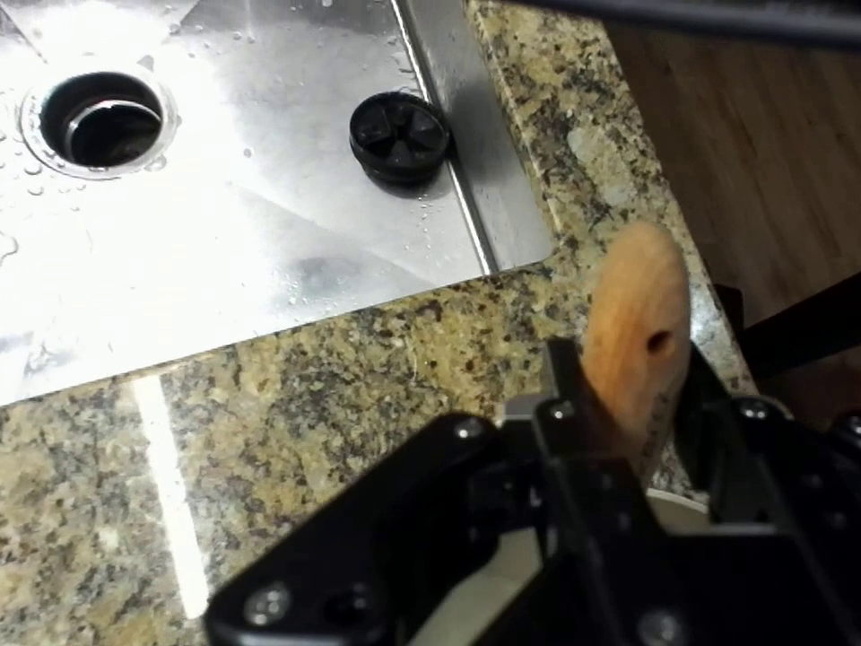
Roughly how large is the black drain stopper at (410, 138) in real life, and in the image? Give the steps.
Real span ≈ 8.5 cm
Endpoints: (350, 138), (450, 138)
Span in pixels = 450 - 350 = 100 px
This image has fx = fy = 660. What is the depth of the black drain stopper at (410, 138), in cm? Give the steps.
Depth = focal length * real span / span in pixels = 660 * 8.5 / 100 = 56.1 cm
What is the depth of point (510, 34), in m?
0.451
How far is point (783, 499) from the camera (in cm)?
9.4
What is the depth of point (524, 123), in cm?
43.5
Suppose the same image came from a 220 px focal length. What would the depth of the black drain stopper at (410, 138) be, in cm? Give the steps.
Depth = focal length * real span / span in pixels = 220 * 8.5 / 100 = 18.7 cm
